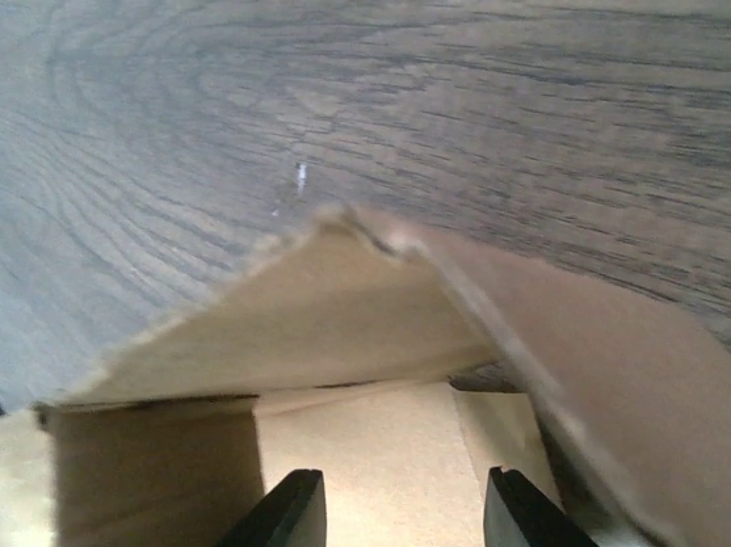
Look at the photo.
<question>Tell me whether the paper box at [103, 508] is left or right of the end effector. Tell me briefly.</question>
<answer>Left, I think.</answer>
